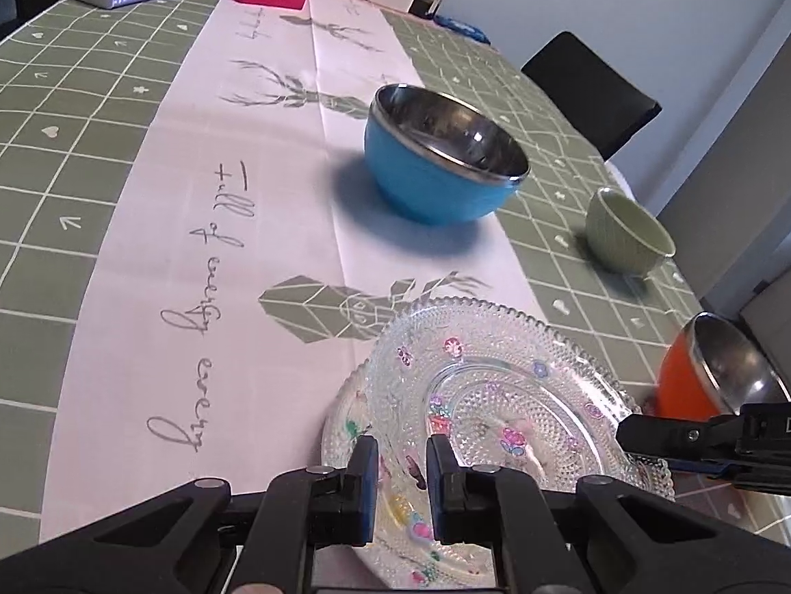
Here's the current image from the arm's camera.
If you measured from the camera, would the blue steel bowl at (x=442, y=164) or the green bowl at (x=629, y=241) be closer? the blue steel bowl
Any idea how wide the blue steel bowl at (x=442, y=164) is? 11.0 cm
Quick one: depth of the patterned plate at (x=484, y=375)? 21.2 cm
